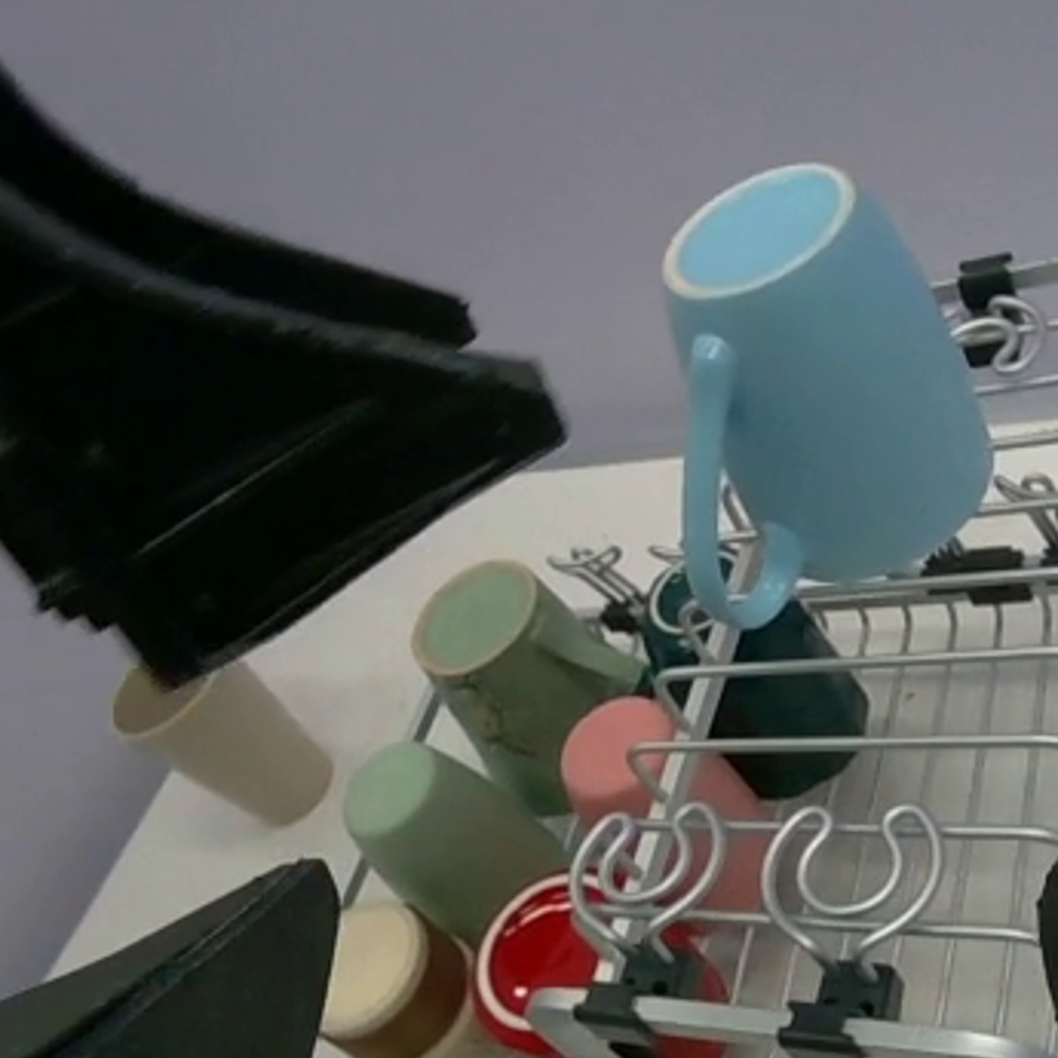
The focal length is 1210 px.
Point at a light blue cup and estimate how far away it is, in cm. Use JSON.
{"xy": [838, 418], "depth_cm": 33.2}
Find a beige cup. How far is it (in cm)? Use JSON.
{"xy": [219, 725], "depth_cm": 72.7}
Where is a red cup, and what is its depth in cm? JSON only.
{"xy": [532, 946], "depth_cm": 49.2}
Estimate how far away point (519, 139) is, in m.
0.735
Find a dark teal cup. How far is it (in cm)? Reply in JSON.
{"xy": [783, 706], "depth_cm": 54.5}
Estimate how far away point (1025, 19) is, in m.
0.585
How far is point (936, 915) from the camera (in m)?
0.574
